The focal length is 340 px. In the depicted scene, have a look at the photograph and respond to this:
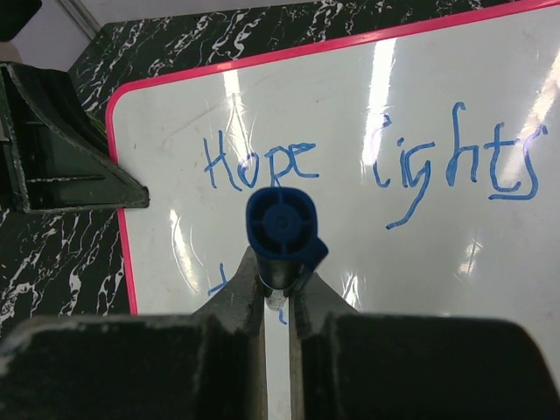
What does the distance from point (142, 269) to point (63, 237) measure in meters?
0.259

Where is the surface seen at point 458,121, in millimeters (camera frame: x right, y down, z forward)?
(101, -53, 196)

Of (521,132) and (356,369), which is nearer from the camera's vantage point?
(356,369)

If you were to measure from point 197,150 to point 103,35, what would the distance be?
65.5 centimetres

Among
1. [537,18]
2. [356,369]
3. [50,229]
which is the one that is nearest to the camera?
[356,369]

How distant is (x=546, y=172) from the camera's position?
18.6 cm

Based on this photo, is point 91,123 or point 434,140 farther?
point 91,123

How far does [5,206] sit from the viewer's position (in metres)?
0.232

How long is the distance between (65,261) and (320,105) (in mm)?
388

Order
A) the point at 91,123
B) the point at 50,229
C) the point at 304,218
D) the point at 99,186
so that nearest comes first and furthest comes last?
the point at 304,218 → the point at 99,186 → the point at 91,123 → the point at 50,229

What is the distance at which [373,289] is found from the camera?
0.217 meters

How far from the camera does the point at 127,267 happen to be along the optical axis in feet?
0.882

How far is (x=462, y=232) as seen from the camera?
20.1 cm

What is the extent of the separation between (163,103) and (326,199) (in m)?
0.136

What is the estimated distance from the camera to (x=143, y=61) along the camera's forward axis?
0.613 meters

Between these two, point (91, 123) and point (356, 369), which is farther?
point (91, 123)

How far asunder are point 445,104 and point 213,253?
0.178 m

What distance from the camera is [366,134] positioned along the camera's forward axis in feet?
0.692

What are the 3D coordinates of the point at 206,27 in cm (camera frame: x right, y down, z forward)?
(-13.8, -33.5, 61.2)

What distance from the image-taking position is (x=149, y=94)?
24.7 cm

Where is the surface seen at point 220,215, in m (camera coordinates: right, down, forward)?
(-0.044, 0.001, 0.242)

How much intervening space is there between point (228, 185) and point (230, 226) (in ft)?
0.092

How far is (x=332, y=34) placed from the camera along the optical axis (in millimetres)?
504
